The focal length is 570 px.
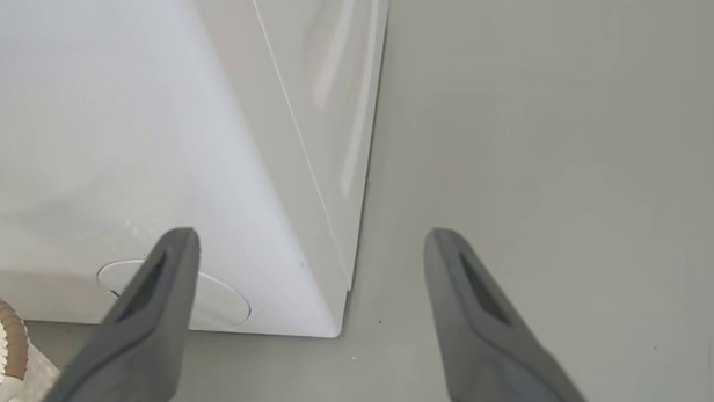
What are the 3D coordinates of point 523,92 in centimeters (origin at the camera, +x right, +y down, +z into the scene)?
(15.1, -9.9, 52.6)

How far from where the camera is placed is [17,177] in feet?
0.902

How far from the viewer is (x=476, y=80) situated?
545 mm

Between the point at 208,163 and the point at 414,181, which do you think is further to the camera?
the point at 414,181

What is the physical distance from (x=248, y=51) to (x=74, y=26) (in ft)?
0.228

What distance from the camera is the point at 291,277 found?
328mm

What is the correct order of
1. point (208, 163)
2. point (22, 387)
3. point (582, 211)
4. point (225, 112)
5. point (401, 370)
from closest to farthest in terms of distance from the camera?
point (225, 112), point (208, 163), point (22, 387), point (401, 370), point (582, 211)

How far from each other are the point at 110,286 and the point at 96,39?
0.738 ft

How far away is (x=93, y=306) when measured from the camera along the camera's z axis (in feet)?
1.339

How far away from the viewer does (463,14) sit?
23.71 inches

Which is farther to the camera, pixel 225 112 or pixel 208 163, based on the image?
pixel 208 163

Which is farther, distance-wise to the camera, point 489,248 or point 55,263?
point 489,248

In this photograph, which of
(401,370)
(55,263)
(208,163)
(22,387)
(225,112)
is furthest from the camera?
(401,370)

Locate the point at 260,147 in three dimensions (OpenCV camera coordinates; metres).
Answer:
(-0.042, -0.024, 0.247)

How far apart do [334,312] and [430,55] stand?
1.015ft

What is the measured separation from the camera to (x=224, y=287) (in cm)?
34.7

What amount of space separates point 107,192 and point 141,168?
0.113ft

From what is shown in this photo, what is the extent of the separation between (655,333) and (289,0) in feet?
1.010

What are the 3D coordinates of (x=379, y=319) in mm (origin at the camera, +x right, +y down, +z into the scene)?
(17, 84, 423)

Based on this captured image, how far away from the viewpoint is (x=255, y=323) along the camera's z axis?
391 millimetres

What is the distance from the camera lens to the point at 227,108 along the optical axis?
0.220 m

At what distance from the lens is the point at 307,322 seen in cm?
37.5

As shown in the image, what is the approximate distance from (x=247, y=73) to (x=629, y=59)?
418mm
